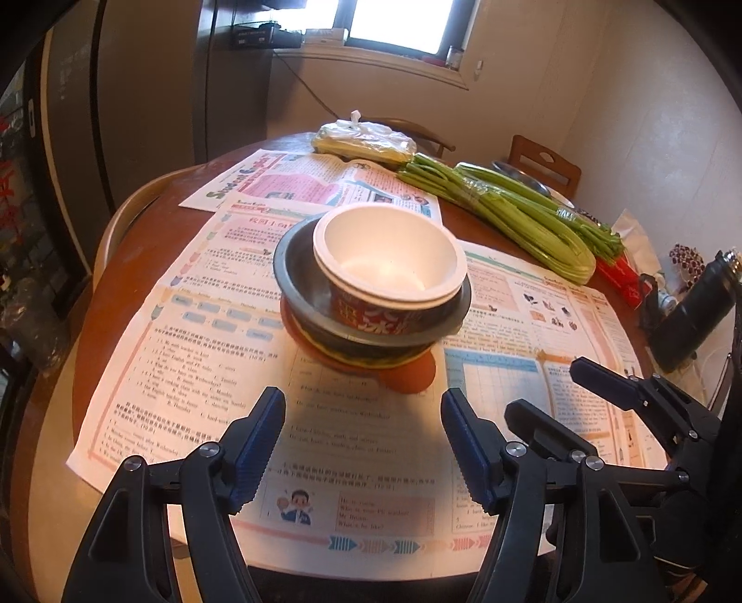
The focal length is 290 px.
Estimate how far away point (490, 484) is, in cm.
6.6
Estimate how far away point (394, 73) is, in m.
0.941
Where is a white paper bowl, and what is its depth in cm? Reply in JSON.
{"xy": [388, 259], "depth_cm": 24.2}
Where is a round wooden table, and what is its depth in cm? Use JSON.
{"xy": [140, 259], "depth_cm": 24.7}
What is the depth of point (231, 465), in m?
0.068
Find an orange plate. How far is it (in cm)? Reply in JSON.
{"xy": [407, 375], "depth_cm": 19.2}
